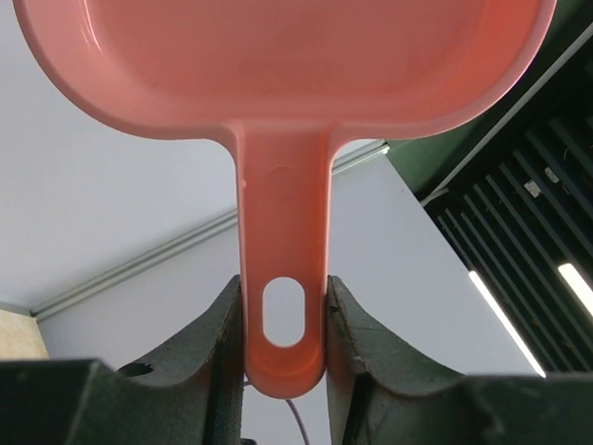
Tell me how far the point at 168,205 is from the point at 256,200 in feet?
2.58

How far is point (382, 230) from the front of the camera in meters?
1.09

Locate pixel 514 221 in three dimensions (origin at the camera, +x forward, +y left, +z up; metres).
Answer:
(2.865, -1.432, 0.003)

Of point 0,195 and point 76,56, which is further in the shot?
point 0,195

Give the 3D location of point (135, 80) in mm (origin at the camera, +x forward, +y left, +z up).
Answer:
(137, 51, 45)

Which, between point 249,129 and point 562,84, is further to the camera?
point 562,84

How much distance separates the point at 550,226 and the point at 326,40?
9.339 feet

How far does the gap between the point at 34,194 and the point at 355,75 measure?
615 millimetres

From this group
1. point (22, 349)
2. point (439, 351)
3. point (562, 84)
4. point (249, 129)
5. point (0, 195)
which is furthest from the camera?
point (562, 84)

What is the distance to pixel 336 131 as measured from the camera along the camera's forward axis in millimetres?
119

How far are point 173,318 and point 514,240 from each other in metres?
2.53

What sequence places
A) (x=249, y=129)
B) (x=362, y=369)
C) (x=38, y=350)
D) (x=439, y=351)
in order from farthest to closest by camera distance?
(x=439, y=351), (x=38, y=350), (x=249, y=129), (x=362, y=369)

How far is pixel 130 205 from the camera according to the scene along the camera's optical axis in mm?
787

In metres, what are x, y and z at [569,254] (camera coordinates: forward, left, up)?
(2.494, -1.566, -0.182)

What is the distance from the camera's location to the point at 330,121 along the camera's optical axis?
120mm

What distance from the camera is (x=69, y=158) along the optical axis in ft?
1.92

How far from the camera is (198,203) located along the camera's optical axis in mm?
941

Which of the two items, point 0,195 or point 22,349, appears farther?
point 22,349

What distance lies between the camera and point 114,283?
3.250ft

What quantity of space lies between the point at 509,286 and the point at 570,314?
385mm

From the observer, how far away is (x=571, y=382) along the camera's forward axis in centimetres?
3.3

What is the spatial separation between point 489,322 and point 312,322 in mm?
1032

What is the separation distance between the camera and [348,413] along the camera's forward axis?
7.9cm
